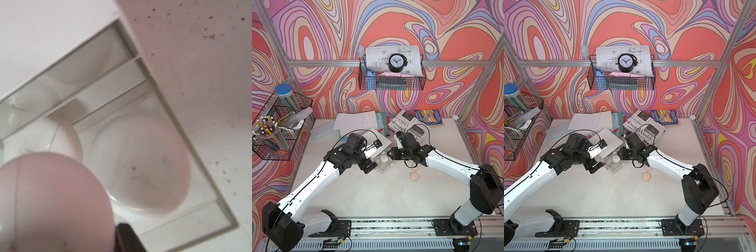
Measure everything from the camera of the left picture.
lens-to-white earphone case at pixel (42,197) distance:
8.0 centimeters.
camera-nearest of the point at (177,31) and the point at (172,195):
The point at (172,195).
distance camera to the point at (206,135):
22.1 centimeters.
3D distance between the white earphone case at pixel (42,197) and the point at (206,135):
15.9 centimeters.
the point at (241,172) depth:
21.7 centimeters.
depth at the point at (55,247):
7.7 centimeters.
